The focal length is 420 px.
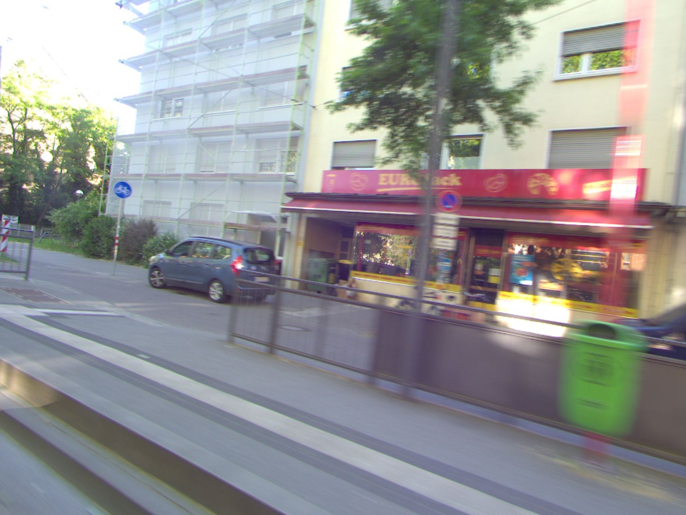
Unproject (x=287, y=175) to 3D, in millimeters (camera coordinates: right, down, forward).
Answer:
(-2229, -3174, 17344)

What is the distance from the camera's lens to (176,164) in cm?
2015

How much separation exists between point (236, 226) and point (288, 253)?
8.40ft

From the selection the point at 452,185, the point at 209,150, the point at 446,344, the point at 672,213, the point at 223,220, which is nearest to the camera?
the point at 446,344

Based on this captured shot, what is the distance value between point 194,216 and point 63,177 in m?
28.0

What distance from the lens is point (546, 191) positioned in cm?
1143

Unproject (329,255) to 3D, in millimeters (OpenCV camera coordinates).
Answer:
(-590, -83, 18425)

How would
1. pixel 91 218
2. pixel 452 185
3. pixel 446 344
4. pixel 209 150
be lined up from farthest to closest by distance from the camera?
pixel 91 218 > pixel 209 150 > pixel 452 185 > pixel 446 344

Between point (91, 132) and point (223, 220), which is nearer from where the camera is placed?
point (223, 220)

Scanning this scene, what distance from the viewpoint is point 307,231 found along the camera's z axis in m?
17.0

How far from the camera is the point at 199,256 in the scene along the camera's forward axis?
490 inches

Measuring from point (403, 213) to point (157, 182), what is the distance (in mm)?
14666

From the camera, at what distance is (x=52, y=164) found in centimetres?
4396

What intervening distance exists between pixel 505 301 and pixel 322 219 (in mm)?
7679

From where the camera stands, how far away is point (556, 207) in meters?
11.3

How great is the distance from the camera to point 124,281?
1422cm

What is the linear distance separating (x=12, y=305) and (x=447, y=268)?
10.8 meters

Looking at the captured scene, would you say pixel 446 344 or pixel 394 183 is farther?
pixel 394 183

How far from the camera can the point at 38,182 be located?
43086mm

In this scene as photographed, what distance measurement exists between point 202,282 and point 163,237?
29.4ft

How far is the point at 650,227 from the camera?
10.5m

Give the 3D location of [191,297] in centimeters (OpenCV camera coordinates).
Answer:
(-422, 108, 1200)

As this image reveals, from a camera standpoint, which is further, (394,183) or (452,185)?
(394,183)
